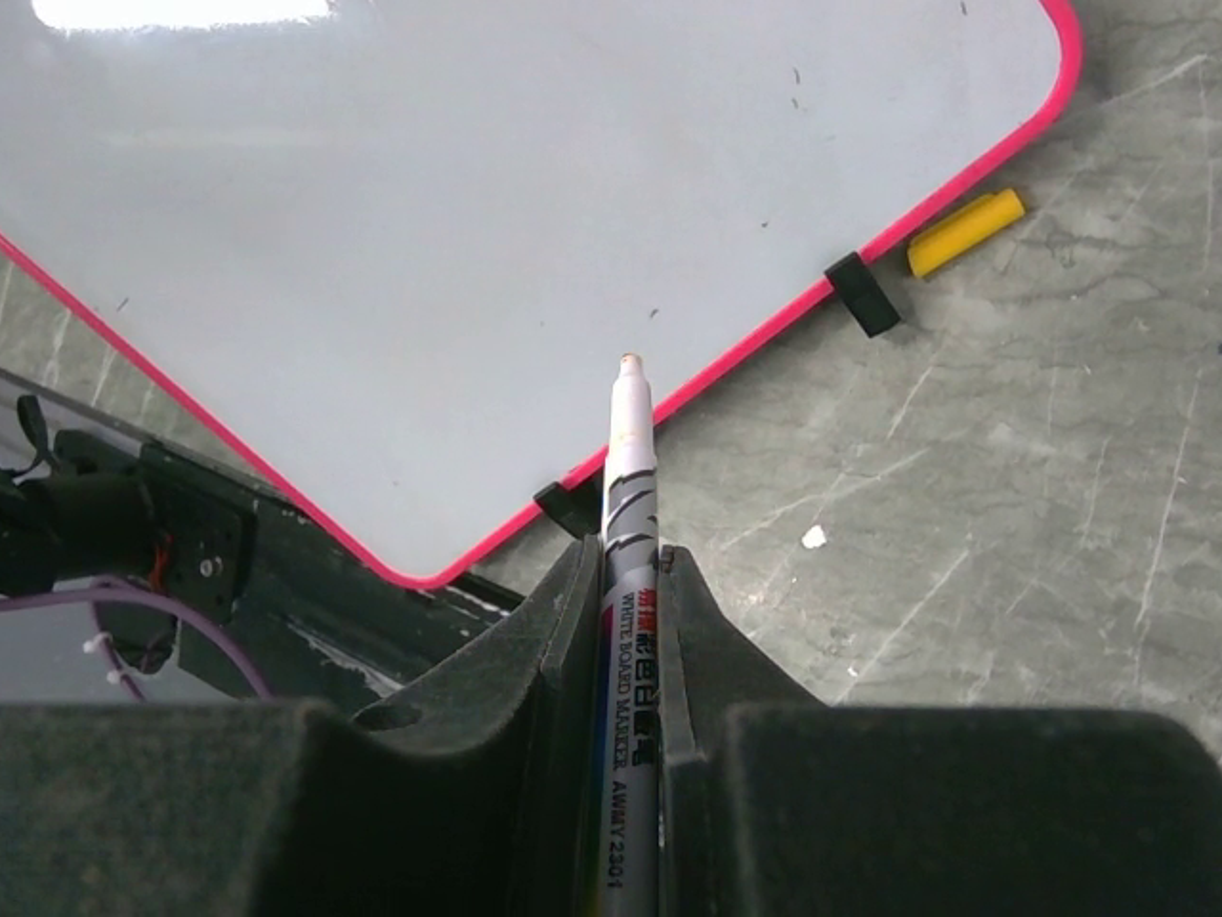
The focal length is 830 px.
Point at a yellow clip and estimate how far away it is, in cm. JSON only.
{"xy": [993, 211], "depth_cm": 28.8}
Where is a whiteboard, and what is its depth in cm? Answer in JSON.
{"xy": [375, 209], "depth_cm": 30.1}
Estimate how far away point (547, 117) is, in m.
0.284
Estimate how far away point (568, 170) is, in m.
0.291
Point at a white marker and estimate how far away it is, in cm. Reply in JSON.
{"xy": [627, 879], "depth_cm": 8.9}
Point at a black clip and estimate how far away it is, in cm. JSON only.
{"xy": [863, 297], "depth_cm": 29.5}
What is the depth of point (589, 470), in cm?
34.0
